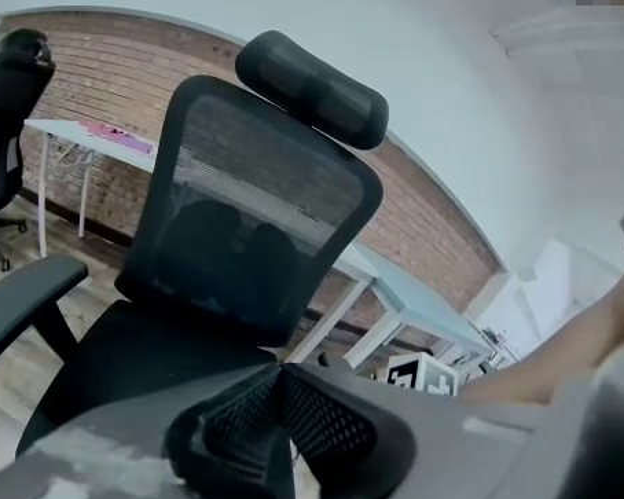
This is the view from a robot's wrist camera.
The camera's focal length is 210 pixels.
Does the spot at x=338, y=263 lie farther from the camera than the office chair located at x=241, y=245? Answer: Yes.
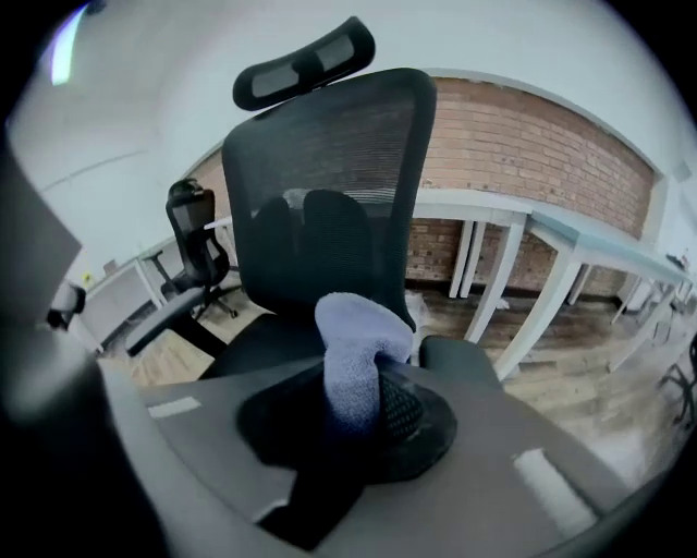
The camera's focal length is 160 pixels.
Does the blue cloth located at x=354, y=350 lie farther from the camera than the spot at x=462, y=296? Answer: No.
